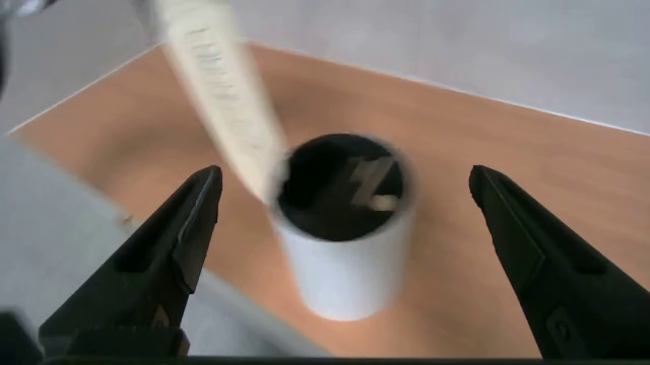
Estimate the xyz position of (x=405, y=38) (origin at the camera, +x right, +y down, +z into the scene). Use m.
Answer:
(0.173, -0.307, 0.694)

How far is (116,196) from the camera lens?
2.149ft

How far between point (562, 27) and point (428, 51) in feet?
0.77

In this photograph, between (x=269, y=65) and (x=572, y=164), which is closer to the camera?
(x=572, y=164)

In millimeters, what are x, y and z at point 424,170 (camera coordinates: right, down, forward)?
(185, -23, 609)

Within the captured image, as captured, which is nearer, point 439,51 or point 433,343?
point 433,343

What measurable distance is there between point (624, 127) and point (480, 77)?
0.834ft

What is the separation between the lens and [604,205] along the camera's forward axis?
0.52 metres

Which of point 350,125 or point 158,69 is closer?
point 350,125

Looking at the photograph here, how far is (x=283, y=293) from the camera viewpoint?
0.47m

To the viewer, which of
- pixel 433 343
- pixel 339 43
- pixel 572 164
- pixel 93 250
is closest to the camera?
pixel 433 343

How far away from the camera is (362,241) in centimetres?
29.9

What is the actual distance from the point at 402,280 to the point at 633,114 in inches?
19.47

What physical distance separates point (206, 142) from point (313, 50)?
371 millimetres

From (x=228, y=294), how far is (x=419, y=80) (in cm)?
59.4

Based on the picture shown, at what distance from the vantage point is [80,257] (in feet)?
3.54

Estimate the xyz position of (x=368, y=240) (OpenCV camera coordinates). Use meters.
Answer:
(0.040, 0.052, 0.300)

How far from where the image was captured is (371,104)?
778 millimetres

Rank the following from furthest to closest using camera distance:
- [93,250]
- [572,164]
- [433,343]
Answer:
[93,250]
[572,164]
[433,343]

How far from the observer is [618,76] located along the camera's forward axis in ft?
1.74

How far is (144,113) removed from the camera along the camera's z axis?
34.13 inches

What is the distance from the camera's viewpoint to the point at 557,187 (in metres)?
0.56
